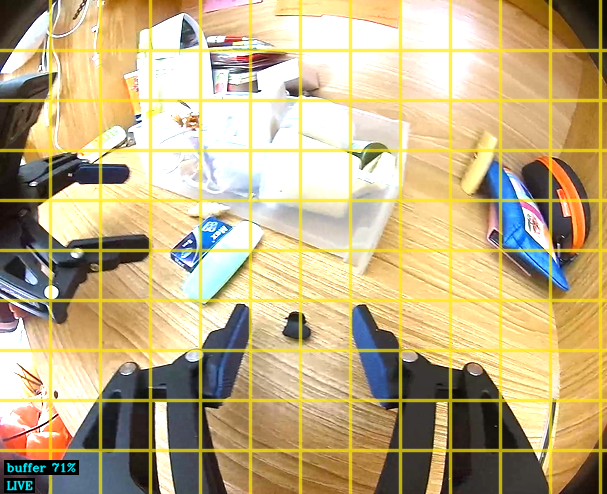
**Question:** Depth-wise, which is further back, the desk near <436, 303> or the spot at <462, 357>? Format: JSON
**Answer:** {"value": "desk near <436, 303>"}

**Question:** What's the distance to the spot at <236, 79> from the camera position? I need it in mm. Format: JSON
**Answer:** {"value_mm": 268}

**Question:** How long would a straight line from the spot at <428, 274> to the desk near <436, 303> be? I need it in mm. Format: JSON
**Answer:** {"value_mm": 28}

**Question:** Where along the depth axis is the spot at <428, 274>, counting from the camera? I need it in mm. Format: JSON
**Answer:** {"value_mm": 173}

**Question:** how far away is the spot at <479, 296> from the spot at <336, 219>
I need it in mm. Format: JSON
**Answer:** {"value_mm": 150}

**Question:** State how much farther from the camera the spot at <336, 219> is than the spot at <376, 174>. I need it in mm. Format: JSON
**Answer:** {"value_mm": 32}

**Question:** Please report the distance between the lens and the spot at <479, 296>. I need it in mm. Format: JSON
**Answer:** {"value_mm": 160}

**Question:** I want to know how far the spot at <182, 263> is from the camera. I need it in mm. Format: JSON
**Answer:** {"value_mm": 155}

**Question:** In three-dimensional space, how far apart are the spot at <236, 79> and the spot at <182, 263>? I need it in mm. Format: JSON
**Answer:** {"value_mm": 288}

